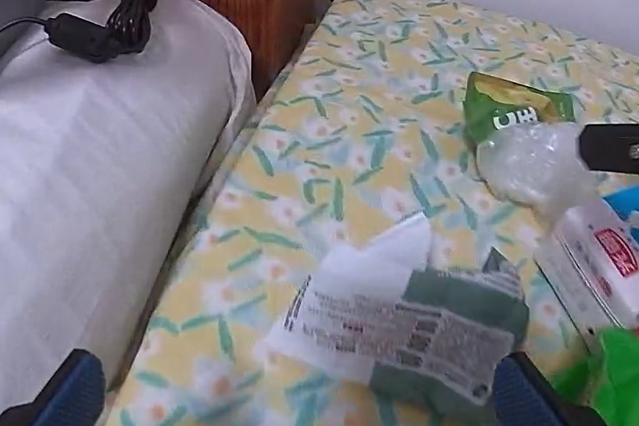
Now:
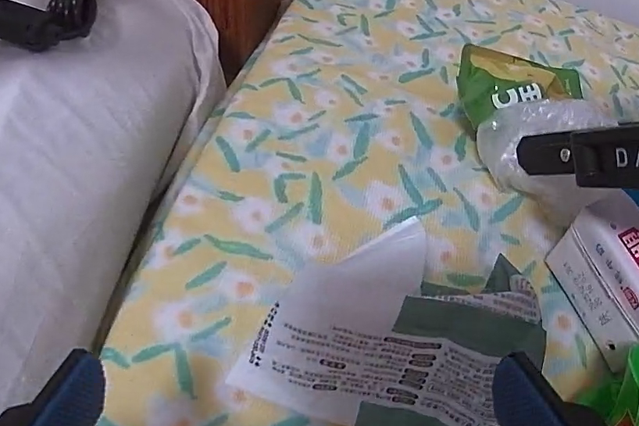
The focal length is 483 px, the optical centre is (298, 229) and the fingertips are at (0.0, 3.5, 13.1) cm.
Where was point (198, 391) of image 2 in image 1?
[237, 353]
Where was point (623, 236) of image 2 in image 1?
[599, 235]
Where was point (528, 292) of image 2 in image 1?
[513, 274]
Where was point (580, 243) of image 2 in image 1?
[563, 241]
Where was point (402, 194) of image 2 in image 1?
[412, 199]
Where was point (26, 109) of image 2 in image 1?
[91, 112]
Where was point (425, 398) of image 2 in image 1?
[428, 360]
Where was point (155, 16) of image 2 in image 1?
[198, 36]
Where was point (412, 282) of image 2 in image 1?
[418, 269]
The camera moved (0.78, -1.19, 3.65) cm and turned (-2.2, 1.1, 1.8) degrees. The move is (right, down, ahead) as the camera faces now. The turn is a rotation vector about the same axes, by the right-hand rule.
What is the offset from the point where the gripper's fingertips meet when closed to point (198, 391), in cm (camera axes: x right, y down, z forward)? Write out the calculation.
In image 1: (237, 353)
Lens distortion: too large to triangulate
Depth ≈ 16.1 cm
Right of the camera ≈ -3.5 cm
Down from the camera ≈ 5.7 cm
Offset = (right, down, depth) - fingertips = (-3.5, 5.7, 16.1) - (0.0, 3.5, 13.1) = (-3.5, 2.2, 3.0) cm
Is that point where the fingertips would close? no
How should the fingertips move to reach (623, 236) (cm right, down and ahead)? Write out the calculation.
In image 1: (599, 235)
Lens distortion: too large to triangulate
Depth ≈ 15.9 cm
Right of the camera ≈ 12.9 cm
Down from the camera ≈ 0.3 cm
Offset = (right, down, depth) - fingertips = (12.9, 0.3, 15.9) - (0.0, 3.5, 13.1) = (12.9, -3.2, 2.8) cm
Is that point where the fingertips would close? no
